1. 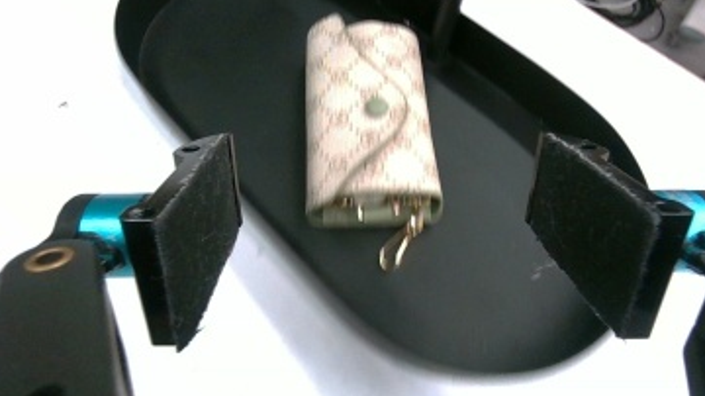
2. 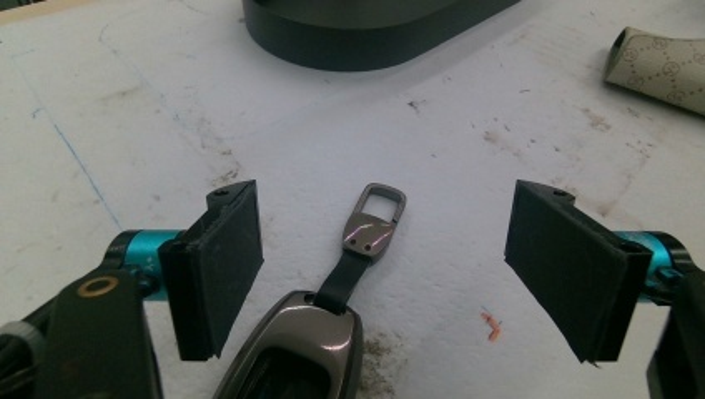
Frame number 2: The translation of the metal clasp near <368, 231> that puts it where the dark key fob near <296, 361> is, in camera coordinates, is 3 cm left, 4 cm down and 4 cm back.
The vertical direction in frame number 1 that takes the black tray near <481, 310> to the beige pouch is up.
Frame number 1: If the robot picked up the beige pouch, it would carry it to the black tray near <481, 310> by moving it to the right in the frame.
